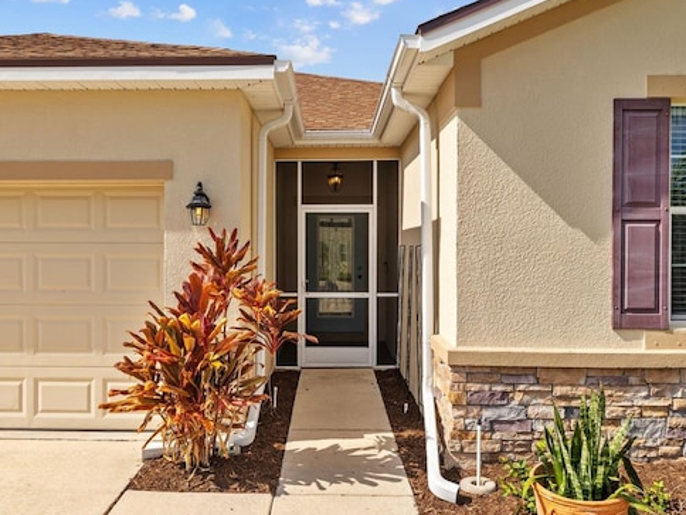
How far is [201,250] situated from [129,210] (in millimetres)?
1304

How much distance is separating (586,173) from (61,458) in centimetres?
523

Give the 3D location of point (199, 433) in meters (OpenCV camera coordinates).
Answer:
(-1.17, 1.43, 4.46)

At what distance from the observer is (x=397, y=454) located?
5.14 meters

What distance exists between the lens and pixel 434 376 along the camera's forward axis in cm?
554

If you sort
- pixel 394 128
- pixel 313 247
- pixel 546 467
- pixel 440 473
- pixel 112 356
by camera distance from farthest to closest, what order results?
pixel 313 247, pixel 394 128, pixel 112 356, pixel 440 473, pixel 546 467

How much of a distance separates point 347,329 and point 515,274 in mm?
4124

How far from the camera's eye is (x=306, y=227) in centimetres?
864

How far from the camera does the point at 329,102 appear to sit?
10113mm

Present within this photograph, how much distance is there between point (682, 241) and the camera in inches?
196

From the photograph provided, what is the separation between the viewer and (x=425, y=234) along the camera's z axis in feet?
18.6

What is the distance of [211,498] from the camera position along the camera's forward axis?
13.8 feet

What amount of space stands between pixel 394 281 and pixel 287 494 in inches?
187

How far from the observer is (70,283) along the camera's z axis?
552 centimetres

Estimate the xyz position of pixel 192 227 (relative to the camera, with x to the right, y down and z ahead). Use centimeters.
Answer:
(-147, -29, 535)

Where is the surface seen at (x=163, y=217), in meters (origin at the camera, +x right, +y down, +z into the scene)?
(-1.78, -0.39, 5.44)

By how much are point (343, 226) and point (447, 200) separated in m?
3.56

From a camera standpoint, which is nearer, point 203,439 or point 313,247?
point 203,439

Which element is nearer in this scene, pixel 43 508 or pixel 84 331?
pixel 43 508

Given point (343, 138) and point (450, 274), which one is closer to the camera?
point (450, 274)

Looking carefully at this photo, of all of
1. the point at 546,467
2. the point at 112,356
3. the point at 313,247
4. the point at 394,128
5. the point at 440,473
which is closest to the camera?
the point at 546,467

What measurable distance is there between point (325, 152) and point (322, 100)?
7.65ft

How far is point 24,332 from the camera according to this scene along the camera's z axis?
5.52 meters
